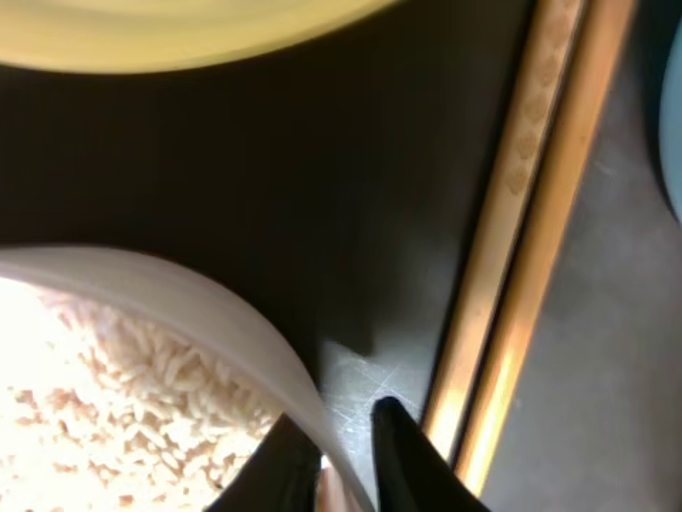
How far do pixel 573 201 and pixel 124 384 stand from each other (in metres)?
0.108

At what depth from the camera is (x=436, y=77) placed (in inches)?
3.68

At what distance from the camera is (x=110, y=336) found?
0.100 meters

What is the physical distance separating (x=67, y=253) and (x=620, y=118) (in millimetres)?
121

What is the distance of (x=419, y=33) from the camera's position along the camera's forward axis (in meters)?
0.091

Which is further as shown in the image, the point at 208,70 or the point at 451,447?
the point at 451,447

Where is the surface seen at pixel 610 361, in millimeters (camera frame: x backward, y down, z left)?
(-116, 27, -68)

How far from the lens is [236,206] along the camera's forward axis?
0.099 meters

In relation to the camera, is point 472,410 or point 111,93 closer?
point 111,93

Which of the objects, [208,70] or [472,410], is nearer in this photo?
[208,70]

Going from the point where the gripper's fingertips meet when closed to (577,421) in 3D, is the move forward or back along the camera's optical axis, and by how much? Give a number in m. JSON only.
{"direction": "forward", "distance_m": 0.025}

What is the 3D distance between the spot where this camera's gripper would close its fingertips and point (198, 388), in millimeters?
32

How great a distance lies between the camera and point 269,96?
0.093m

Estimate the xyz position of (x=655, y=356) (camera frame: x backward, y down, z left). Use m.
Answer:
(-0.116, 0.025, -0.080)

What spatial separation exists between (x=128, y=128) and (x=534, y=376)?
0.360 feet

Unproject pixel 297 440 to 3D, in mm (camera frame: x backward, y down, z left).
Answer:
(-77, 31, 7)

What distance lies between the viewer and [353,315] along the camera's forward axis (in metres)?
0.107

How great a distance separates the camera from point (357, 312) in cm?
10.7

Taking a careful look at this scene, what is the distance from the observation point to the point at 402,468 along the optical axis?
66mm

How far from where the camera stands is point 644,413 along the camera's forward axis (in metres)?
0.121

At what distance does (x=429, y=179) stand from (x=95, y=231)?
0.238 ft

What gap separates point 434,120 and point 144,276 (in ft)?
0.226

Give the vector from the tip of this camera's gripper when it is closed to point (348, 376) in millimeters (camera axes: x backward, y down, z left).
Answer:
(-17, -5, -3)

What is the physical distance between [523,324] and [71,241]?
0.339 ft

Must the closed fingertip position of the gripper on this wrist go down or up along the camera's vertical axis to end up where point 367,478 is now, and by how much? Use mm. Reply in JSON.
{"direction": "down", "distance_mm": 24}
